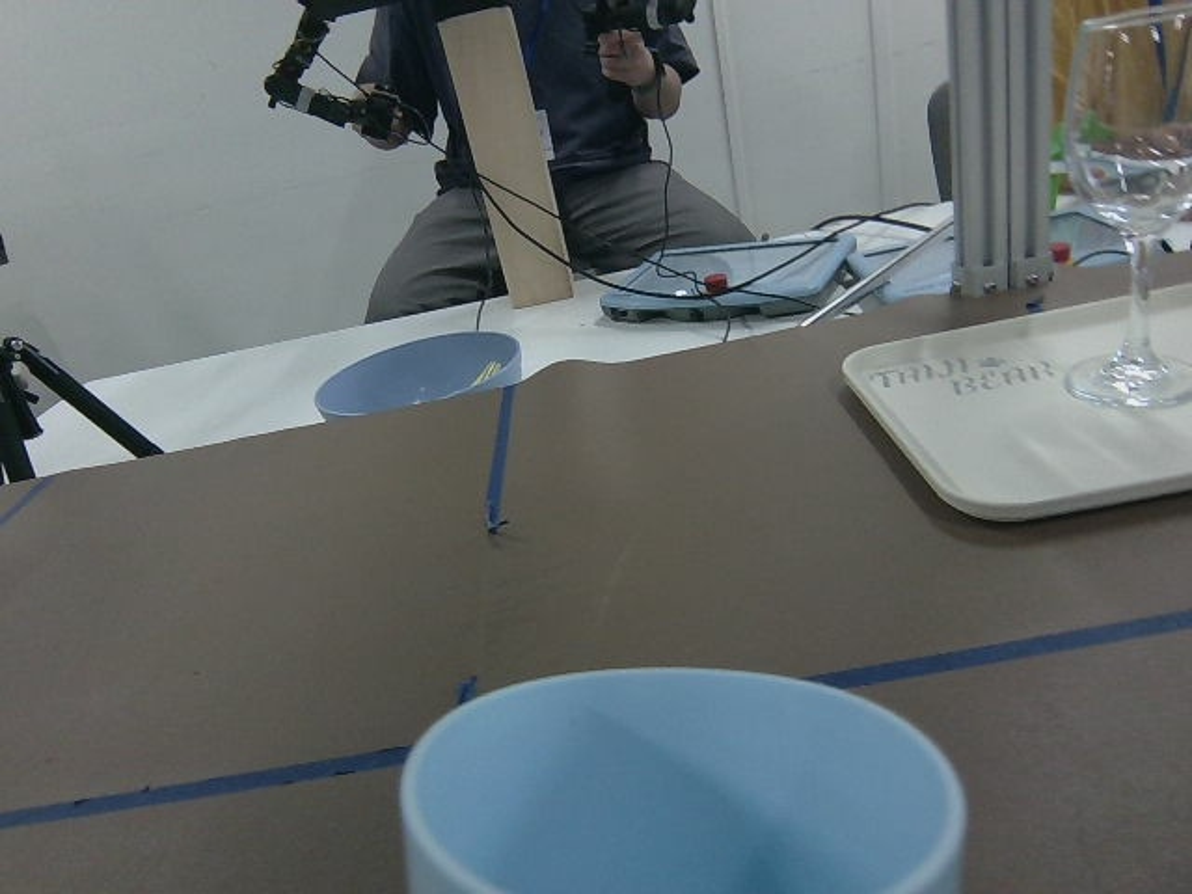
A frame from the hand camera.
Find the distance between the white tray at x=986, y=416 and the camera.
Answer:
around 50.4cm
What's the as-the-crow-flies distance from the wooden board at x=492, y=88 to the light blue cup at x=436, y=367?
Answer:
around 48.9cm
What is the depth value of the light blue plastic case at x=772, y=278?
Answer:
around 107.0cm
